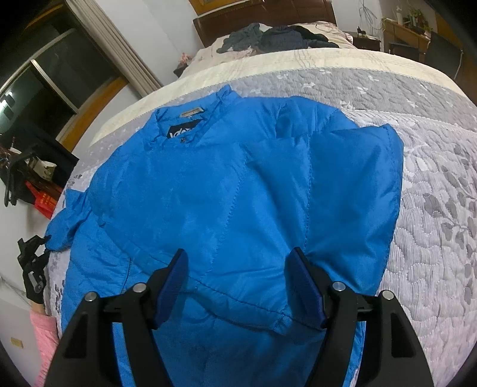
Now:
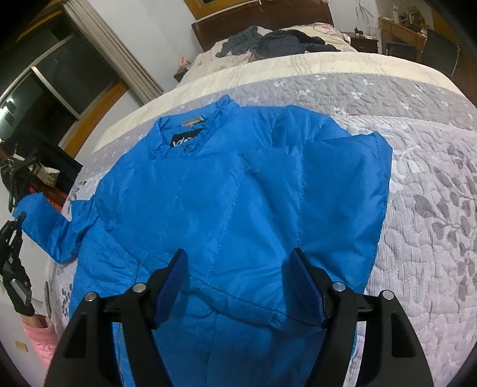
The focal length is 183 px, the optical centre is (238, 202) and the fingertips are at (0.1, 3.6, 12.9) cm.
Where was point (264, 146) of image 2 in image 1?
[268, 137]
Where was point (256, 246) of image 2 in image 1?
[260, 245]
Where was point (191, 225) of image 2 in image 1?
[188, 221]
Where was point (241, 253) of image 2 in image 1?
[245, 252]
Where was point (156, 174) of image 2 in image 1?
[152, 167]
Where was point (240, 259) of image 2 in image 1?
[243, 259]
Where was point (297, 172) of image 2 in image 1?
[304, 166]
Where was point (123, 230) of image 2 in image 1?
[116, 225]
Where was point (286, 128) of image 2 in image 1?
[291, 120]
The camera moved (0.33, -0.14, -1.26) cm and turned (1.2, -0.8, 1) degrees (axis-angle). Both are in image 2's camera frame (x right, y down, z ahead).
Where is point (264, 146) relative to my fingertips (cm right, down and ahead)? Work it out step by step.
In image 1: (268, 137)
Lens distortion: small
With the camera's turn undone = (268, 137) rotated by (-1.2, 0.8, -1) degrees = (269, 141)
Shift in x = 269 − 264 = 5 px, too small to triangulate
Depth by eye ≈ 18.9 cm
Right of the camera ≈ 2.8 cm
Down from the camera ≈ -6.1 cm
Offset = (right, down, depth) − fingertips = (2.8, -6.1, 18.9) − (0.1, 3.6, 12.9) = (2.7, -9.7, 6.0) cm
Between the fingers? no
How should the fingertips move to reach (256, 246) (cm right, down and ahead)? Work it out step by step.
In image 1: (260, 245)
Lens distortion: small
With the camera's turn undone = (260, 245) rotated by (-1.2, 0.8, -1) degrees = (264, 249)
Shift in x = 264 − 256 = 8 px, too small to triangulate
Depth by eye ≈ 14.0 cm
Right of the camera = (x − centre x) × depth ÷ focal length = (256 − 238) × 14.0 ÷ 183 = 1.4 cm
Down from the camera = (y − centre y) × depth ÷ focal length = (246 − 202) × 14.0 ÷ 183 = 3.4 cm
Offset = (right, down, depth) − fingertips = (1.4, 3.4, 14.0) − (0.1, 3.6, 12.9) = (1.3, -0.2, 1.1) cm
Between the fingers? maybe
